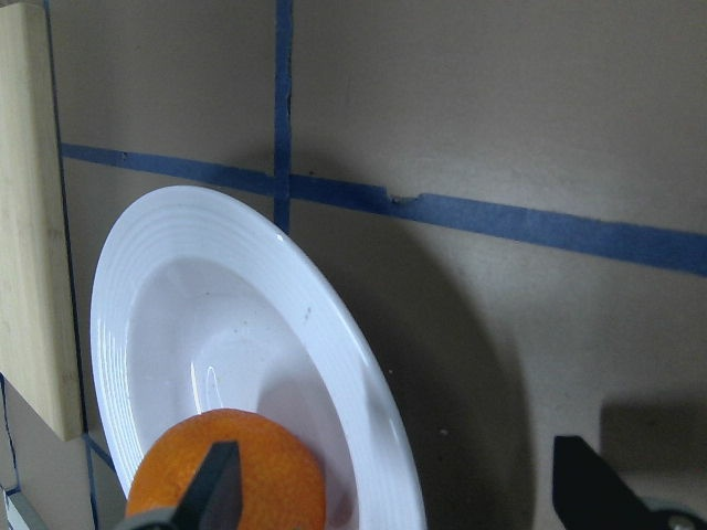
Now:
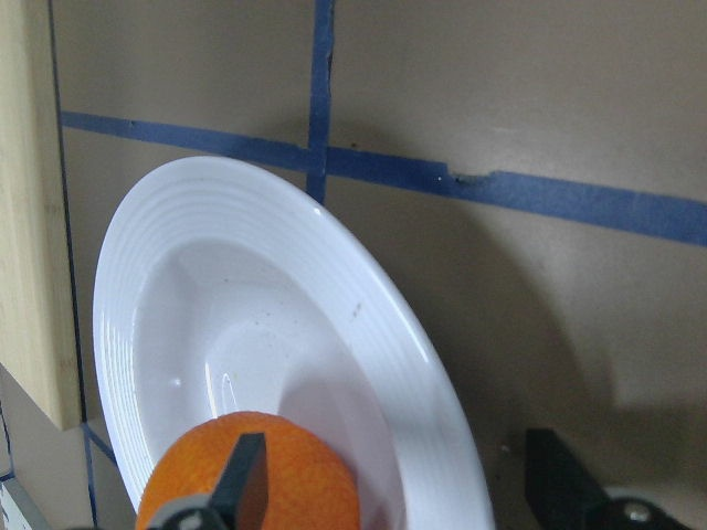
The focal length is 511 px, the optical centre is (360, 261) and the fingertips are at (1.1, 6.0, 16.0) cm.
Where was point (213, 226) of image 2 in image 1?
[193, 246]
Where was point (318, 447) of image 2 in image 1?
[286, 438]
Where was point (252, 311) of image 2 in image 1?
[231, 320]
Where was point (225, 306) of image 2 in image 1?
[208, 316]
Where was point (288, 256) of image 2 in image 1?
[255, 271]
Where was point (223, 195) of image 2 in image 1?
[200, 220]
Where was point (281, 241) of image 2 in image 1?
[248, 258]
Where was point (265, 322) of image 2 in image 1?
[243, 330]
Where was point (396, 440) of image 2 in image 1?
[348, 434]
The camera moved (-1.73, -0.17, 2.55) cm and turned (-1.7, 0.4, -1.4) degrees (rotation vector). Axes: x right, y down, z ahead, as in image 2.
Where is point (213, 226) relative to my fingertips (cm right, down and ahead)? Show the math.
Match in image 1: (193, 246)
Lens distortion: small
Corrected for the turn = (193, 246) rotated by (1.7, -0.4, 1.4) degrees = (189, 227)
Shift in x = 189 − 213 = -24 px
Pixels from centre = 189 − 360 = -171 px
Depth = (focal length × move right − pixels from centre × move ahead) / shift = (511 × (-1.73) − (-171) × 2.55) / (-24) = (-884.03 − (-436.05)) / (-24) = -447.98 / (-24) = 18.7 cm
Right of the camera = (x − centre x) × depth / focal length = (213 − 360) × 18.7 / 511 = -5.4 cm
Down from the camera = (y − centre y) × depth / focal length = (226 − 261) × 18.7 / 511 = -1.3 cm
Offset = (right, down, depth) − fingertips = (-5.4, -1.3, 18.7) − (1.1, 6.0, 16.0) = (-6.5, -7.3, 2.7) cm
Is that point where the fingertips would close? no
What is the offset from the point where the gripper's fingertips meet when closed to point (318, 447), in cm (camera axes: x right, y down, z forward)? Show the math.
Match in image 1: (286, 438)
Lens distortion: small
Corrected for the turn = (286, 438) rotated by (1.7, -0.4, 1.4) degrees = (279, 419)
Shift in x = 279 − 318 = -39 px
Pixels from centre = 279 − 360 = -81 px
Depth = (focal length × move right − pixels from centre × move ahead) / shift = (511 × (-1.73) − (-81) × 2.55) / (-39) = (-884.03 − (-206.55)) / (-39) = -677.48 / (-39) = 17.4 cm
Right of the camera = (x − centre x) × depth / focal length = (318 − 360) × 17.4 / 511 = -1.4 cm
Down from the camera = (y − centre y) × depth / focal length = (447 − 261) × 17.4 / 511 = 6.3 cm
Offset = (right, down, depth) − fingertips = (-1.4, 6.3, 17.4) − (1.1, 6.0, 16.0) = (-2.5, 0.3, 1.4) cm
Is that point where the fingertips would close? maybe
